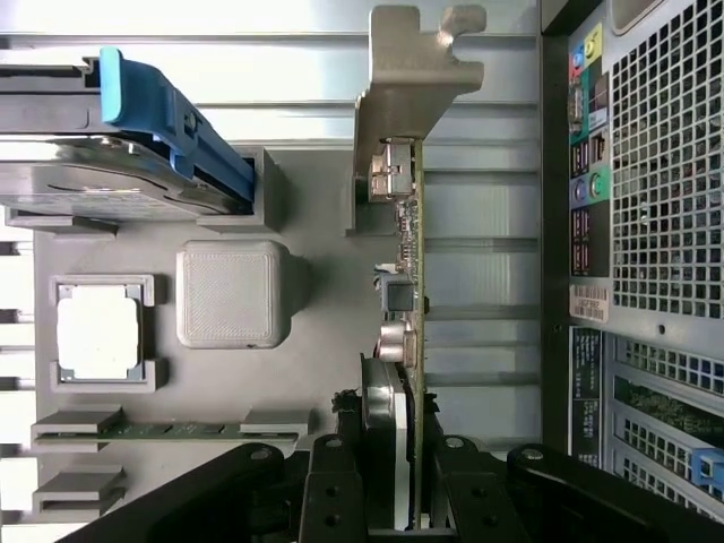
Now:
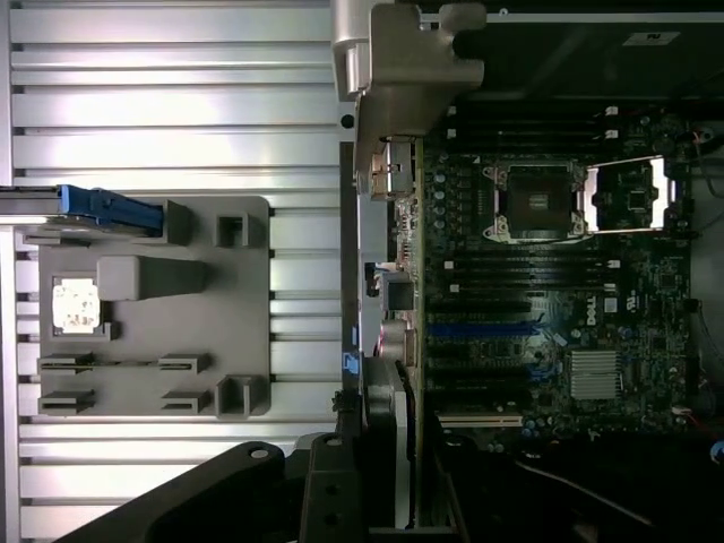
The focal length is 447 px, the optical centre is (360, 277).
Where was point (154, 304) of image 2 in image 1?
hidden
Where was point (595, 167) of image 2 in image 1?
out of view
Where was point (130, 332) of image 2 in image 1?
[185, 374]
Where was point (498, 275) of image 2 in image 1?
out of view
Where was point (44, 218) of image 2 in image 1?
[53, 147]
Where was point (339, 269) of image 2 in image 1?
[525, 271]
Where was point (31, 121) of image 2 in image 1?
[19, 28]
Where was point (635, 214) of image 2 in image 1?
out of view
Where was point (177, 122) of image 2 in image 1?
[261, 32]
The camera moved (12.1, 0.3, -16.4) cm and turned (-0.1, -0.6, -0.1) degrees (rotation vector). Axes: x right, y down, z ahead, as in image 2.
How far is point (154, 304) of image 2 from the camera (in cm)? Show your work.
Match in image 1: hidden, so can't triangulate
Depth by eye ≈ 42.2 cm
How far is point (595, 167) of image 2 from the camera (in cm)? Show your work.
Match in image 1: out of view, so can't triangulate
Depth by eye ≈ 39.1 cm
